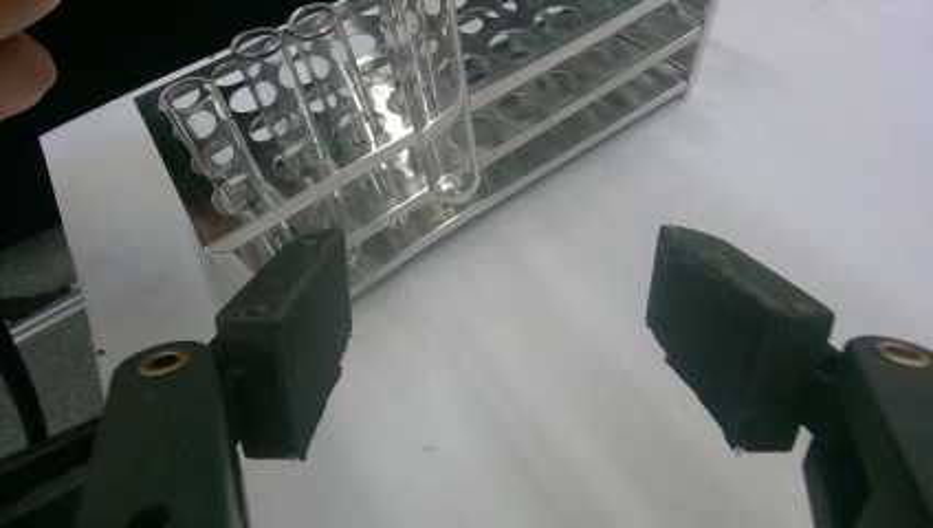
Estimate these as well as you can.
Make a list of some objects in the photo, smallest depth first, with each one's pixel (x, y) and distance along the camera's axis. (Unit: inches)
1. glass test tube: [317, 31], 5.2 in
2. glass test tube: [196, 111], 5.3 in
3. glass test tube: [262, 56], 5.4 in
4. metal test tube rack: [544, 82], 8.4 in

